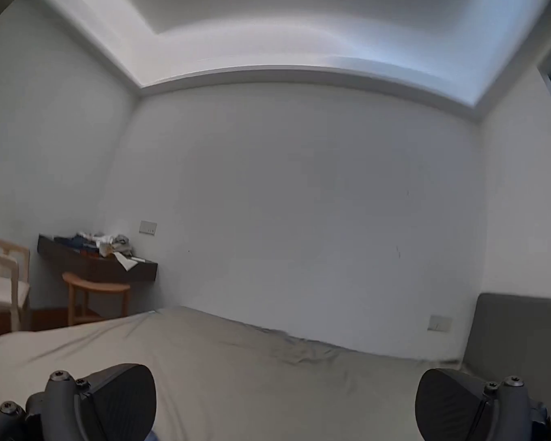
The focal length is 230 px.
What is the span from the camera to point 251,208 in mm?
1524

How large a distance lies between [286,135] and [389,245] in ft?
3.371

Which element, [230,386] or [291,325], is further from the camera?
[291,325]

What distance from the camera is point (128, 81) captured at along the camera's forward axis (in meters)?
1.817

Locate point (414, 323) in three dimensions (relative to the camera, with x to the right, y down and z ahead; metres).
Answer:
(0.861, 0.613, 1.146)

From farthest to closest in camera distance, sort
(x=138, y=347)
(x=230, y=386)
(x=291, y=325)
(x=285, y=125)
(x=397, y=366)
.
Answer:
1. (x=285, y=125)
2. (x=291, y=325)
3. (x=397, y=366)
4. (x=138, y=347)
5. (x=230, y=386)

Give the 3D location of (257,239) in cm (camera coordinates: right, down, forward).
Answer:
(-11.4, 12.2, 146.8)

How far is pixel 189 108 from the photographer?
186.8cm

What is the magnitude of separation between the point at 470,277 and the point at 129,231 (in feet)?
8.524

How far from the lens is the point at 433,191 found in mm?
1308

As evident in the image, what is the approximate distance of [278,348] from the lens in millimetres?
1052

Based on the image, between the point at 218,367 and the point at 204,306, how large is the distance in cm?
74.8

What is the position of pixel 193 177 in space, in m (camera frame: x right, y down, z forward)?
(-0.617, -0.334, 1.674)

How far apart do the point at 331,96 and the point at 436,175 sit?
3.205 feet

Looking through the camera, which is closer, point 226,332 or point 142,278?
point 226,332

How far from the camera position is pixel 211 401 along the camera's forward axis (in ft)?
1.657

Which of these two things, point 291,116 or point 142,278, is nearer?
point 142,278

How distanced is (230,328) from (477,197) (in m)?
1.878

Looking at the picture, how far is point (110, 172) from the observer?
1.931 m

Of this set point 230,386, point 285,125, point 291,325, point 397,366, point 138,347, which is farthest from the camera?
point 285,125

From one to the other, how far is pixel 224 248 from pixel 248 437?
1197mm

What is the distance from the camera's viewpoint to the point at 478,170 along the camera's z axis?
125.4 centimetres

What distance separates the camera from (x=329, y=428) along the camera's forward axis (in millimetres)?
449
